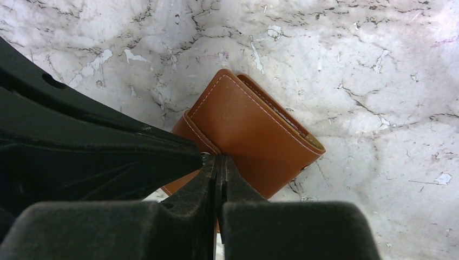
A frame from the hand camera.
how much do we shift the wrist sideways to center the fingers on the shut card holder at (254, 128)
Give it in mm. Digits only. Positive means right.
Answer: 21
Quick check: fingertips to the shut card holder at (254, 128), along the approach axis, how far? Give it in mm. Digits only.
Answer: 8
